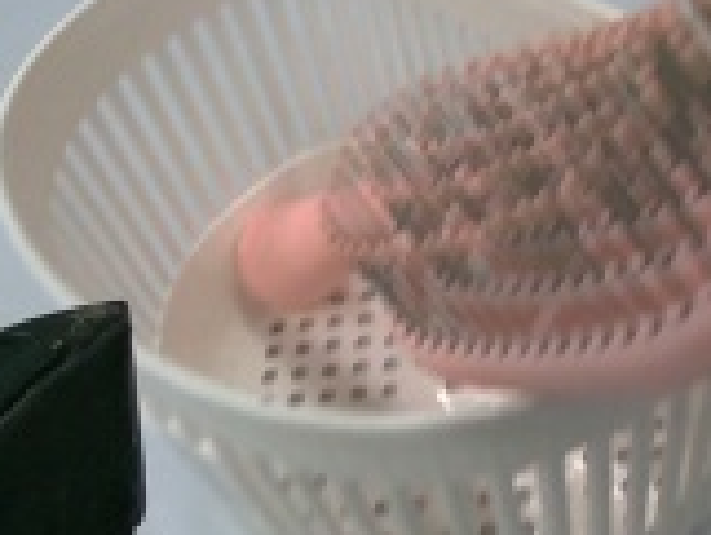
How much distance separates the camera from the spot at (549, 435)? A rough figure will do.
The camera is 0.14 metres from the spot at (549, 435).

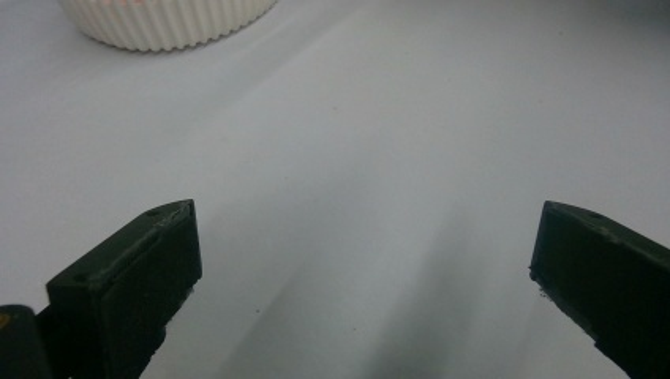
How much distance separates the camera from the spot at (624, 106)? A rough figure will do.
The camera is 0.20 metres from the spot at (624, 106).

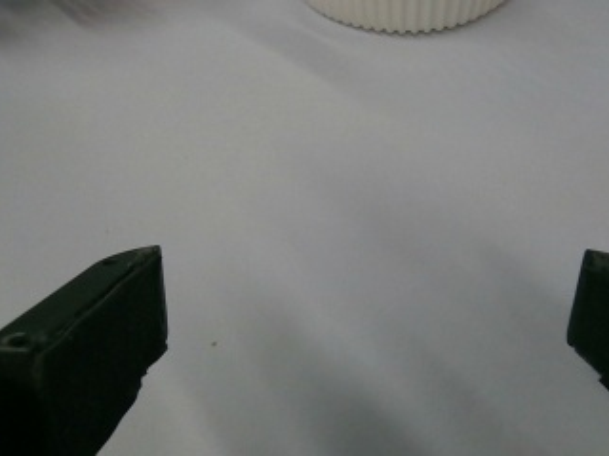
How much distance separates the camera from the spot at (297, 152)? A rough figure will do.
The camera is 0.20 metres from the spot at (297, 152).

